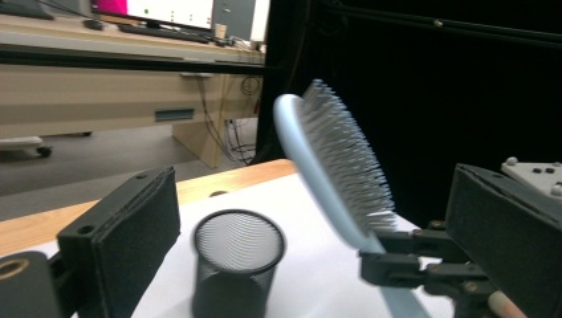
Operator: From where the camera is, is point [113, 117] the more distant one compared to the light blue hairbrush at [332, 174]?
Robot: Yes.
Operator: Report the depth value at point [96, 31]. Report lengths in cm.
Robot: Point [96, 31] sits about 120.9 centimetres away.
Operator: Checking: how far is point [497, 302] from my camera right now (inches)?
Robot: Close to 6.4 inches.
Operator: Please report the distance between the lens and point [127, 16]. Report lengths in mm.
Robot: The depth is 1449 millimetres.
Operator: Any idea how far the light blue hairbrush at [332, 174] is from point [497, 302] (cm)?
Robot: I'd say 11.9 centimetres.
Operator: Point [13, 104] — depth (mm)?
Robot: 1069 millimetres, roughly.
